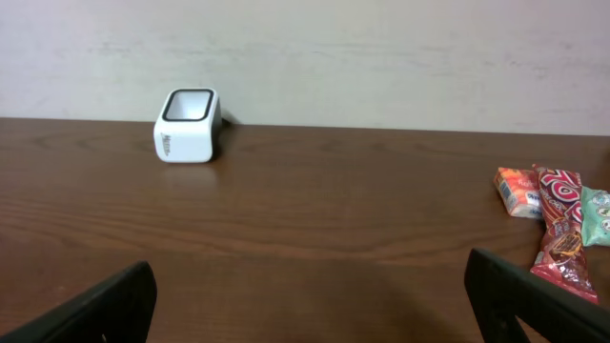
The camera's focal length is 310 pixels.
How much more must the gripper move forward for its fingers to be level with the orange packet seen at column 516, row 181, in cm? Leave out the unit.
28.6
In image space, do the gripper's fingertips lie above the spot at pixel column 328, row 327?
yes
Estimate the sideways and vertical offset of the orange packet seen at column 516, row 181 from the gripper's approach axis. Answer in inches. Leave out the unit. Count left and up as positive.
-10.8, -4.2
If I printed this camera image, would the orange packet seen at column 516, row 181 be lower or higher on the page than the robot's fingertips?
higher
